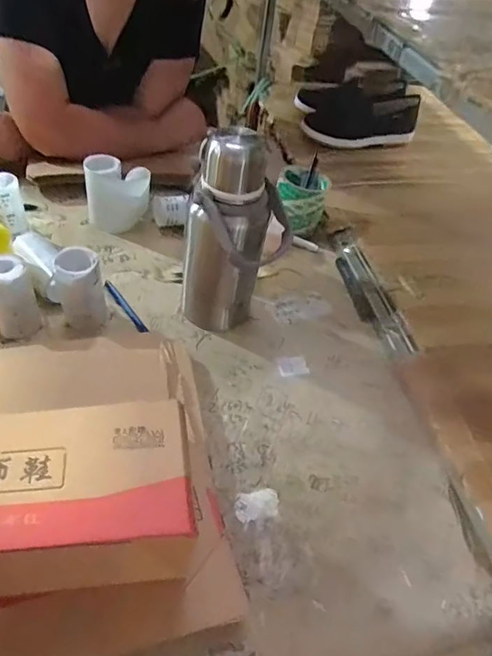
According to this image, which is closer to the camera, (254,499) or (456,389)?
(254,499)

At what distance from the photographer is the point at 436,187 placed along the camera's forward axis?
1.05 metres

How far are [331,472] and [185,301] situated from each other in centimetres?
29.6

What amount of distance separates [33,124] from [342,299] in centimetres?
64.4

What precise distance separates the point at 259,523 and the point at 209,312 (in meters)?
0.28

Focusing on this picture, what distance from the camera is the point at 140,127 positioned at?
3.273ft

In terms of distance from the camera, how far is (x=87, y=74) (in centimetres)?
90.6

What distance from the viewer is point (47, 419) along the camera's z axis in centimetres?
34.2

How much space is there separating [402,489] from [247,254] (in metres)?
0.33

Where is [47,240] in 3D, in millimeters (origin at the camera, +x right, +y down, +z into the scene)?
(-321, -138, 747)

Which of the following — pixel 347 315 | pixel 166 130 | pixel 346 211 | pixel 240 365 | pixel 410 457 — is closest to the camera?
pixel 410 457

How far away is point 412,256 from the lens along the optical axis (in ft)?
2.84

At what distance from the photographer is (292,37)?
1.68m

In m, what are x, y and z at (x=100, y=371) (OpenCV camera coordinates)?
(-0.169, 0.051, 0.527)

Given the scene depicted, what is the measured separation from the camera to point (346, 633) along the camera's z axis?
1.365 ft

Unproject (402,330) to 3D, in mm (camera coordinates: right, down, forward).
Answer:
(216, 7, 678)

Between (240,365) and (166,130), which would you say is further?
(166,130)

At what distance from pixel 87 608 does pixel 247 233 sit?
0.42 meters

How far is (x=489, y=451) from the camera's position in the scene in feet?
1.74

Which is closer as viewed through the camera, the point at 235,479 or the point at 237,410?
the point at 235,479

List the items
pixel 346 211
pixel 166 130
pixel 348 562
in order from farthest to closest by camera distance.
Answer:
pixel 166 130
pixel 346 211
pixel 348 562

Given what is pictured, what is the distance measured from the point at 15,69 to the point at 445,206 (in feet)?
2.78

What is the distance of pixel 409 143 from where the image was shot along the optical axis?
46.35 inches
